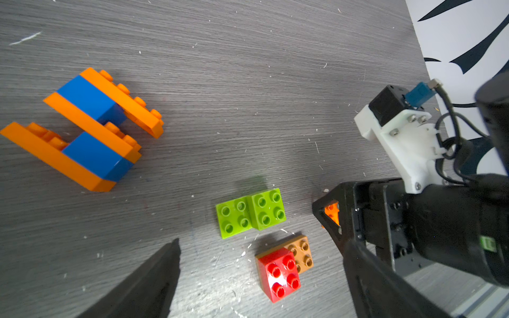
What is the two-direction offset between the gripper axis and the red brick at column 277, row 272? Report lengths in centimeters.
2 centimeters to the right, 8 centimeters down
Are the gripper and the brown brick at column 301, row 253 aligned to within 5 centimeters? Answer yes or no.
no
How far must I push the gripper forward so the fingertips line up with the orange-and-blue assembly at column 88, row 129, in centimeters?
6 centimeters
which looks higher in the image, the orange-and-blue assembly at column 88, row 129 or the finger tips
the orange-and-blue assembly at column 88, row 129
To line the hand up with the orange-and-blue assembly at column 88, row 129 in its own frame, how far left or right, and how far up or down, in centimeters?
13 centimeters to the left, 4 centimeters up
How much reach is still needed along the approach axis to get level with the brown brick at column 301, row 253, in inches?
3 inches
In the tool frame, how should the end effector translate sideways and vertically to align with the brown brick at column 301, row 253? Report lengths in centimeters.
5 centimeters to the right, 10 centimeters down
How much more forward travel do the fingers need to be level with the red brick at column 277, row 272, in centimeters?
4 centimeters
